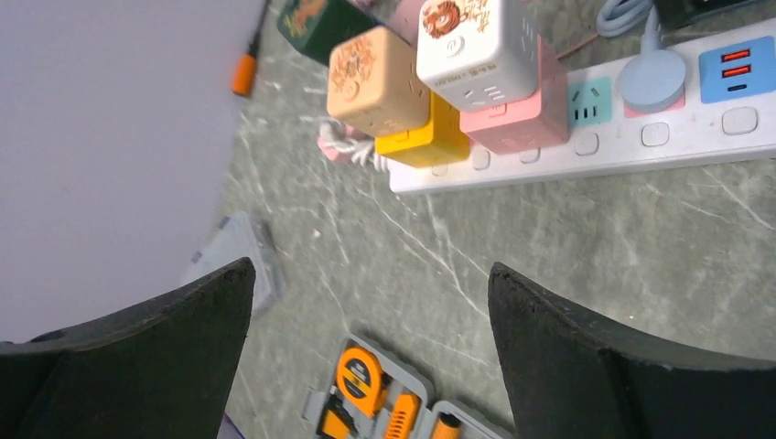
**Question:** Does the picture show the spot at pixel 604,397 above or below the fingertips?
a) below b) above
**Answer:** a

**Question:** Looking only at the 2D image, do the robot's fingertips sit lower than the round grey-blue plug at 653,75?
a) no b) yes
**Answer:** b

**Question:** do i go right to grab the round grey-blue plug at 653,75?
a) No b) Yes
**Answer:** b

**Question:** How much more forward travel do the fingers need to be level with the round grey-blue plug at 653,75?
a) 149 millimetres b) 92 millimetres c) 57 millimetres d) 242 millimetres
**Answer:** a

